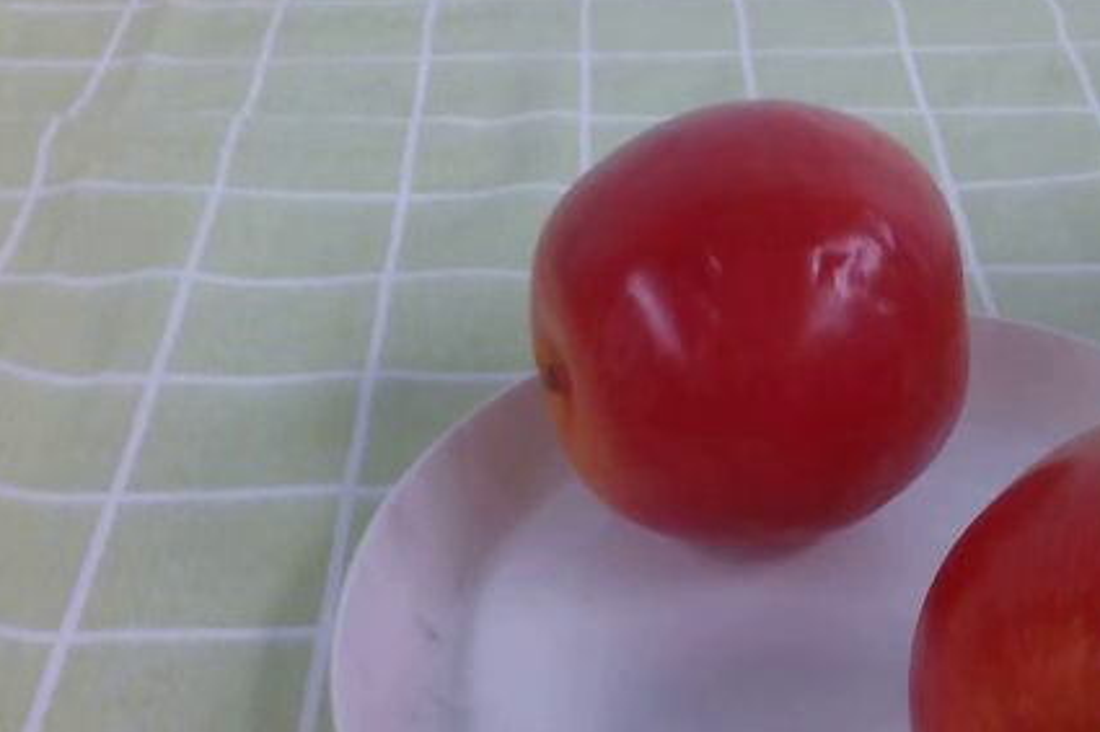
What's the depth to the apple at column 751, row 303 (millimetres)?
I'd estimate 245 millimetres.
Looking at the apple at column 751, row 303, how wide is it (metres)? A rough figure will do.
Just about 0.07 metres.
